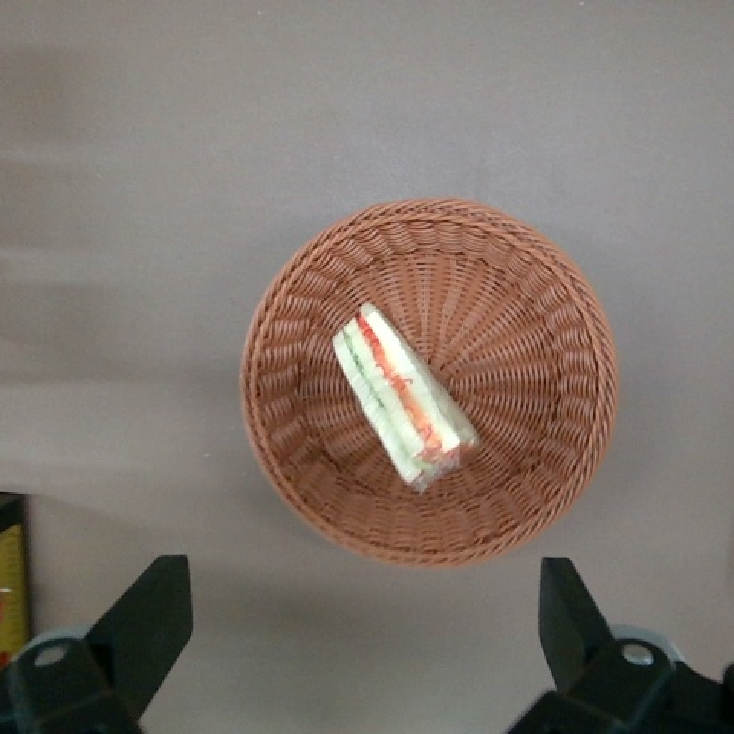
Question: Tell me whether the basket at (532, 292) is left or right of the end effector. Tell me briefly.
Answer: Right.

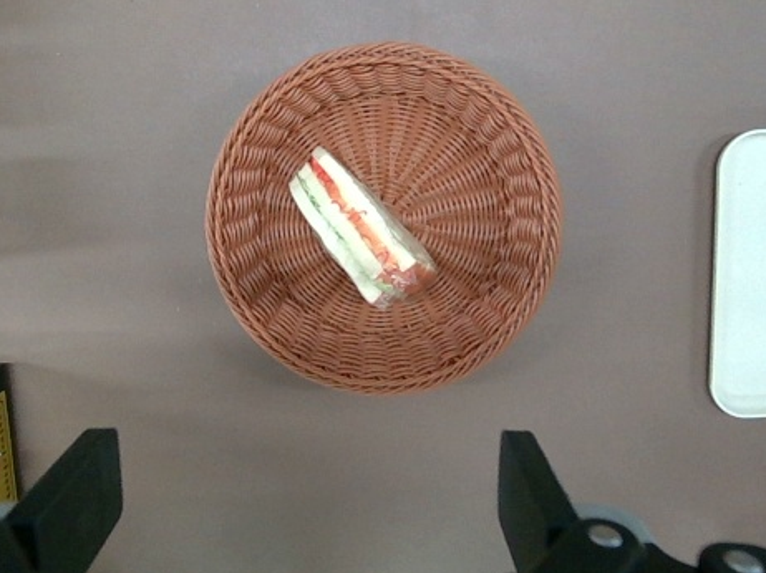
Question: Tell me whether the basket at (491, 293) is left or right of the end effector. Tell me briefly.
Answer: Right.

